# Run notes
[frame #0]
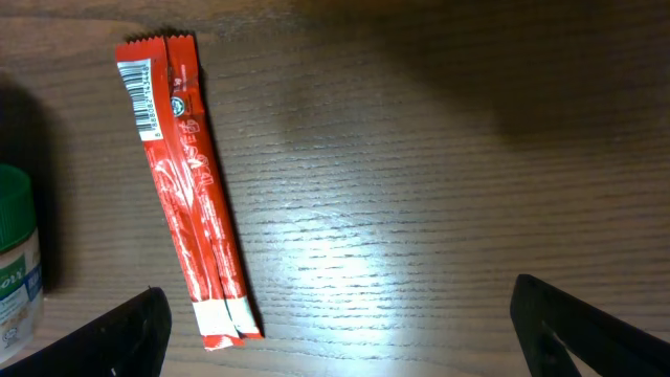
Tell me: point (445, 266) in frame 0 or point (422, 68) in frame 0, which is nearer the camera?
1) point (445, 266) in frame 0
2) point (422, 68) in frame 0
2
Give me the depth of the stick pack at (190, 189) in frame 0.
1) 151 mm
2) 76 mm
1
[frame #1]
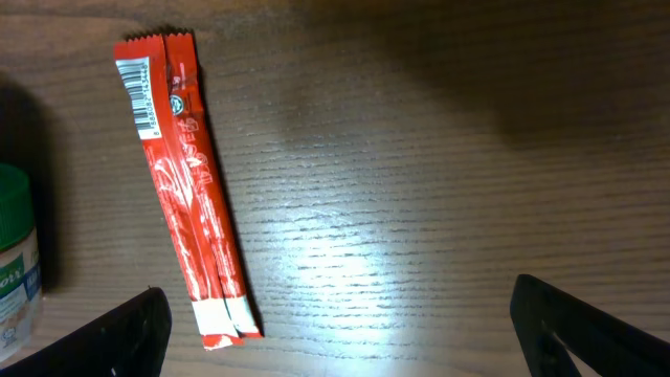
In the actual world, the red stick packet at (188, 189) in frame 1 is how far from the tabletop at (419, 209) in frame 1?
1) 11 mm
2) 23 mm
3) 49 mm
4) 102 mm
4
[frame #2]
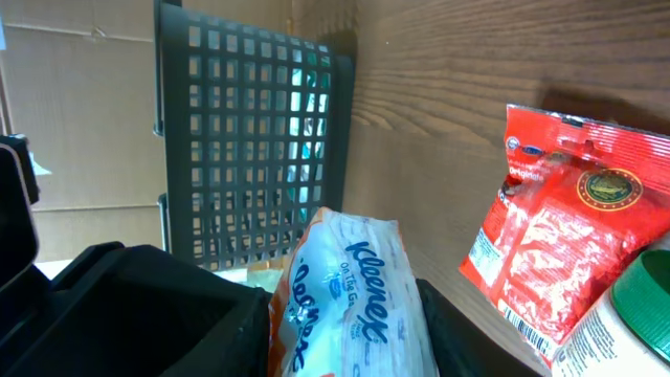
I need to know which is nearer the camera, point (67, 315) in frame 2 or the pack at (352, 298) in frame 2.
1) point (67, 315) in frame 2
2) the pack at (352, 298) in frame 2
2
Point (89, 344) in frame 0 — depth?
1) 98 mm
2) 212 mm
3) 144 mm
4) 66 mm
4
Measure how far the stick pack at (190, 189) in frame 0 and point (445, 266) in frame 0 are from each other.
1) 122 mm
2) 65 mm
1
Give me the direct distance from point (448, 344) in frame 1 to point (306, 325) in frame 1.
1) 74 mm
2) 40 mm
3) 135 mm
1
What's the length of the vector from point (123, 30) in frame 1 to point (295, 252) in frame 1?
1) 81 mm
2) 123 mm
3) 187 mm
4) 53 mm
2
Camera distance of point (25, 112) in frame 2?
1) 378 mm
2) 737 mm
2
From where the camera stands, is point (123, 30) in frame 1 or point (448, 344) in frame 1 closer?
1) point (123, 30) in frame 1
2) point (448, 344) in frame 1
1
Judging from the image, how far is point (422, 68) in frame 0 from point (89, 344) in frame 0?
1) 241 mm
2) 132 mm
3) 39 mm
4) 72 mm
2
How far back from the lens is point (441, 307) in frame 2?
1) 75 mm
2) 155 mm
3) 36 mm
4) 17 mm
1
